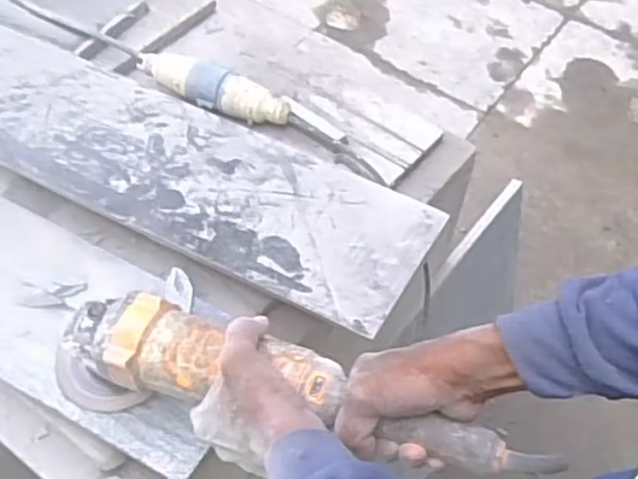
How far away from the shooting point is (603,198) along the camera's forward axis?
1.831 m

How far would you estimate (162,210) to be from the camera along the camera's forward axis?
73.6cm

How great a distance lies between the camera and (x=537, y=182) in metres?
1.844

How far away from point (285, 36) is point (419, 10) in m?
0.452

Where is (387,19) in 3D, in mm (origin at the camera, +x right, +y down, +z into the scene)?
(213, -677, 2241)

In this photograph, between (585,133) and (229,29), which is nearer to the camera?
(229,29)

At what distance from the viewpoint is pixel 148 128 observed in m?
0.834

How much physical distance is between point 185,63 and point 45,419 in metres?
0.434

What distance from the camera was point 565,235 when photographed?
69.44 inches

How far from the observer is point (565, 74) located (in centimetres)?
214.1

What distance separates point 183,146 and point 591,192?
1339 millimetres

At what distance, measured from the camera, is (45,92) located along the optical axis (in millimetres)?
859

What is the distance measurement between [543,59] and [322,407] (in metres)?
1.899

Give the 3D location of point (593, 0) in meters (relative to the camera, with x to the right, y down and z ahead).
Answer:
(0.913, -0.793, 2.366)

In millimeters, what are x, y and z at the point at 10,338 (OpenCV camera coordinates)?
(-280, 90, 679)

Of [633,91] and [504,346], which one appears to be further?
[633,91]

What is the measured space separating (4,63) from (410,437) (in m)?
0.676

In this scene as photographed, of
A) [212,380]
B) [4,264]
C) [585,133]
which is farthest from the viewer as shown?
[585,133]

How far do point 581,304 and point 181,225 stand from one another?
415 millimetres

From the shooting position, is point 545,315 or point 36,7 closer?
point 545,315

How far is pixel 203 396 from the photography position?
55.8 centimetres

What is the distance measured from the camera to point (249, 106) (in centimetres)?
85.5

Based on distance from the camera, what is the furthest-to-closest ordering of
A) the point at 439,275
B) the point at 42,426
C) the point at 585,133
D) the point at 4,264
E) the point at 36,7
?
the point at 585,133, the point at 439,275, the point at 36,7, the point at 4,264, the point at 42,426
